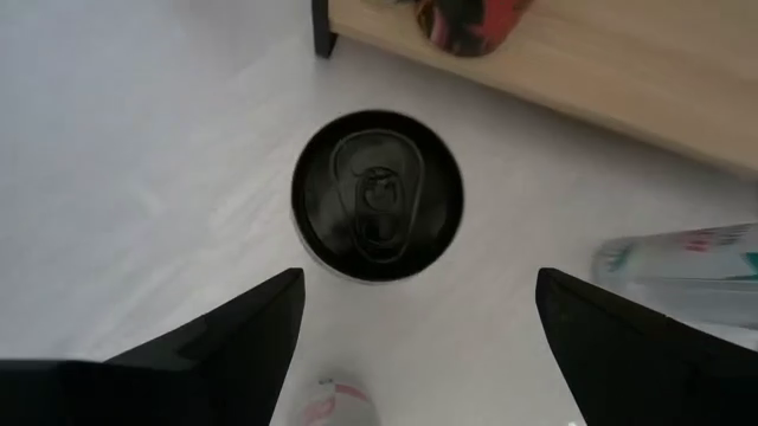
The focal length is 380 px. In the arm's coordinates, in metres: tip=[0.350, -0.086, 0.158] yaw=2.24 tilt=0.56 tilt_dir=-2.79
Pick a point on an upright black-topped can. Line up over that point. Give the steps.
Upright black-topped can: pixel (378, 194)
Spot straight below the gripper: (414, 283)
Offset right in the image ≈ -0.011 m
Offset up in the image ≈ 0.026 m
Image right, in the arm's axes = (cos(yaw), sin(yaw)) = (cos(2.24), sin(2.24)) = (-0.620, 0.784)
Image up, in the arm's axes = (-sin(yaw), cos(yaw)) = (-0.784, -0.620)
Move = offset right · image right + offset up · image up = -0.011 · (-0.620, 0.784) + 0.026 · (-0.784, -0.620) = (-0.014, -0.025) m
Goal = tip + move = (0.350, -0.086) + (-0.014, -0.025) = (0.336, -0.111) m
Distance to move = √((-0.014)² + (-0.025)²) = 0.029 m
Lined up before moving (within 0.02 m)? 0.029 ≥ 0.02, so no
